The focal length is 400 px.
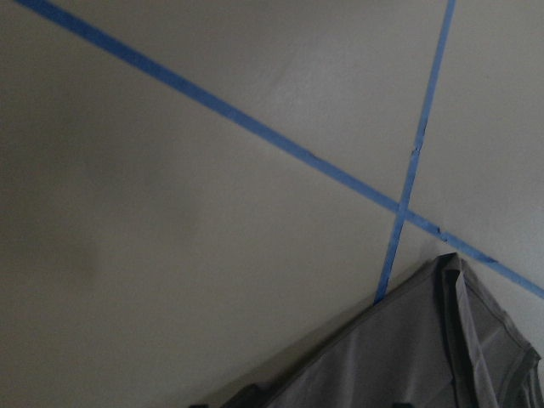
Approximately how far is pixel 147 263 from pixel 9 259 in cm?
7.0

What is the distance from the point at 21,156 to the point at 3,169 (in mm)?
11

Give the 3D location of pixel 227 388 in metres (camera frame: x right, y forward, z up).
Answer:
(-0.029, 0.256, -0.118)

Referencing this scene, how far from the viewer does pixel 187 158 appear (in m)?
0.255

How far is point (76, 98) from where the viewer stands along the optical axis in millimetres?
226

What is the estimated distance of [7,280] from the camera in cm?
20.2

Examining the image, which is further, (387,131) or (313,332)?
(387,131)

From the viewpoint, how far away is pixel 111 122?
0.234 m

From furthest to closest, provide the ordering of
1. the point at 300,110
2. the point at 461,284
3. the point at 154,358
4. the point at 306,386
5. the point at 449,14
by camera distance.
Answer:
the point at 449,14 → the point at 461,284 → the point at 300,110 → the point at 306,386 → the point at 154,358

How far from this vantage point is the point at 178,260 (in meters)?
0.247

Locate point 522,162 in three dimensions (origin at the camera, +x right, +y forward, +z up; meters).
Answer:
(0.287, 0.453, 0.050)

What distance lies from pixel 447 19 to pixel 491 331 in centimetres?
32.2

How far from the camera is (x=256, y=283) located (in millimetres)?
272

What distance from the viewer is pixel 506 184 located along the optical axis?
17.07 inches

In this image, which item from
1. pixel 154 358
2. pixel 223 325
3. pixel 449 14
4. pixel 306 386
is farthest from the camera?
pixel 449 14

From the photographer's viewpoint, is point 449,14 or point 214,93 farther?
point 449,14

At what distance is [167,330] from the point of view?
9.45 inches

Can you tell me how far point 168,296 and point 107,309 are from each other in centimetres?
3.5

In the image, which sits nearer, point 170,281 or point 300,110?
point 170,281

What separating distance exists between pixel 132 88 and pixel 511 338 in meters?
0.431

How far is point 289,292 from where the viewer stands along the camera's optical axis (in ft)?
0.935

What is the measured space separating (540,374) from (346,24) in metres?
0.426

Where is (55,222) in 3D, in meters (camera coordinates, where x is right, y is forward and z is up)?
(-0.118, 0.215, -0.009)
